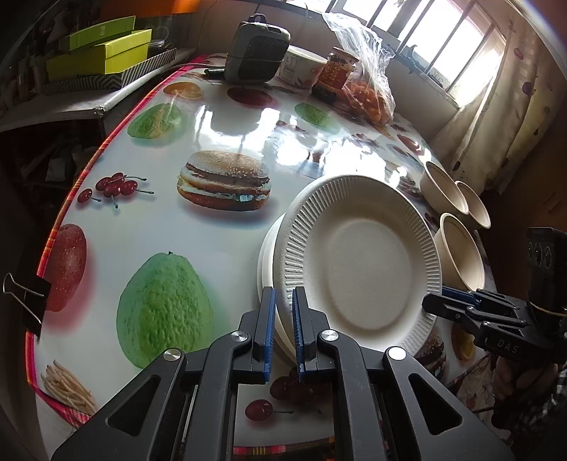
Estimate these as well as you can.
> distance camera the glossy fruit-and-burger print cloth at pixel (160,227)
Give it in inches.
6.3 in
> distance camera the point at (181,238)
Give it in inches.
6.4 in
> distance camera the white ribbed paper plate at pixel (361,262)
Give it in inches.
6.6 in
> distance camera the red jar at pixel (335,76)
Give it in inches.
14.4 in
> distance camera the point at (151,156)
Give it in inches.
7.6 in
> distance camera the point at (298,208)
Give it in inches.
5.8 in
